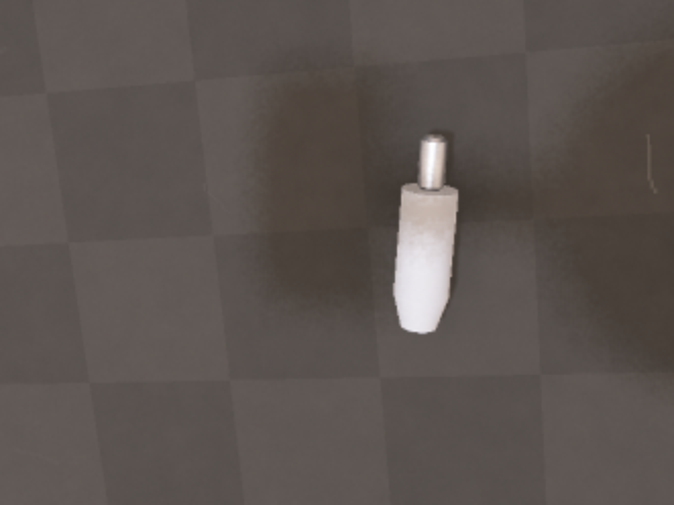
range pixel x=353, y=94 to the plug located at x=426, y=241 (centimeters) ... 3.4
sensor-to-pixel x=27, y=306 distance (centimeters) ... 23.3
Euclidean pixel x=212, y=444–pixel x=27, y=306 (centimeters) ... 5.5
the plug located at x=426, y=241 camera range (centimeters) ... 20.4
pixel x=353, y=94 depth value (centimeters) ... 20.9
pixel x=589, y=113 ↔ pixel x=575, y=292 distance (centimeters) ... 3.8
distance between pixel x=583, y=269 and pixel x=275, y=1 (centimeters) ... 8.5
pixel x=212, y=444 observed depth (centimeters) ... 23.6
